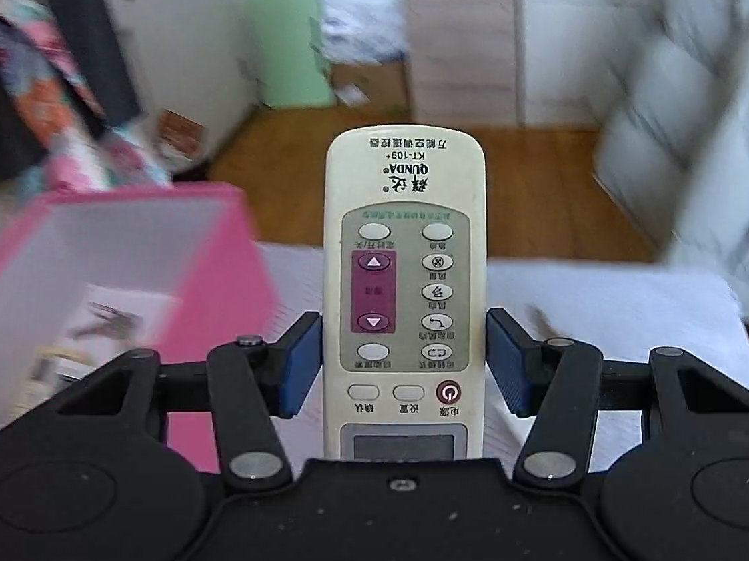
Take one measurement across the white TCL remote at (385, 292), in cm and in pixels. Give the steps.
Real size ≈ 4.1 cm
Edges: (325, 292), (485, 292)
Size in the image = 485 - 325 = 160 px
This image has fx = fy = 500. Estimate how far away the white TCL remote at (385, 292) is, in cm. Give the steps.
Depth = focal length × real size / size in the image = 500 × 4.1 / 160 = 12.8 cm
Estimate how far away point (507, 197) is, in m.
1.659
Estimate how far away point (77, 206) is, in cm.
33.8
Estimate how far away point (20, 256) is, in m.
0.311
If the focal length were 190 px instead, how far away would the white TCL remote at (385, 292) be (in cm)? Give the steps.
Depth = focal length × real size / size in the image = 190 × 4.1 / 160 = 4.9 cm
